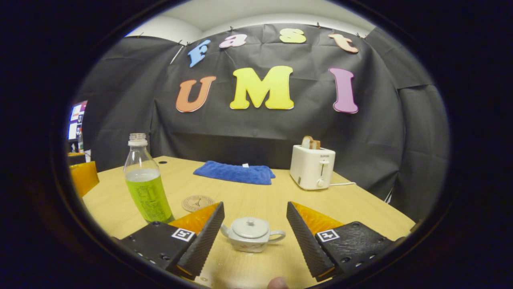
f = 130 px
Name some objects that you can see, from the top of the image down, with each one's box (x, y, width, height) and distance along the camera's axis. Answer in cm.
- yellow letter M: [230, 66, 64, 43], 62.8 cm
- orange letter U: [176, 76, 40, 36], 76.2 cm
- white toaster: [290, 145, 45, 45], 41.4 cm
- blue towel: [193, 161, 82, 24], 55.9 cm
- round wooden coaster: [182, 195, 32, 17], 27.9 cm
- white ceramic teapot: [220, 217, 66, 35], 13.2 cm

